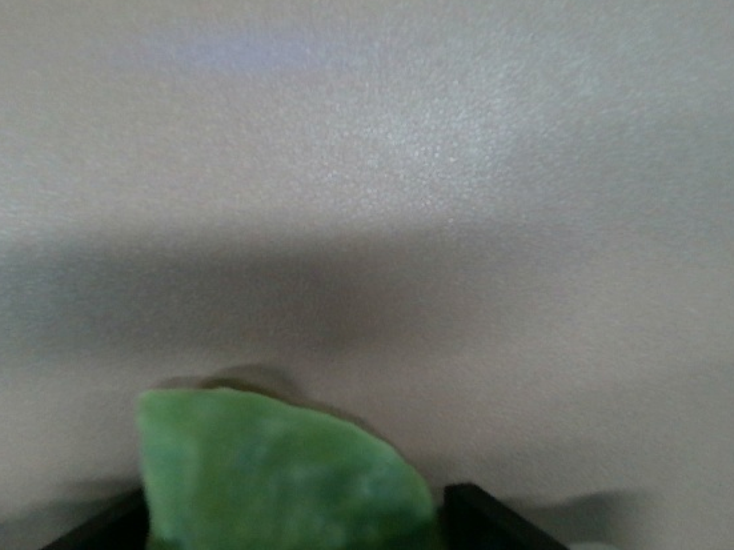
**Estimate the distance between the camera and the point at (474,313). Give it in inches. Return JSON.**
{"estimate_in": 4.8}

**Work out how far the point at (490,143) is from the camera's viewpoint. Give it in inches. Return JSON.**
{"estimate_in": 4.6}

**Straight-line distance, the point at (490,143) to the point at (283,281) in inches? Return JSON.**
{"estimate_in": 2.2}

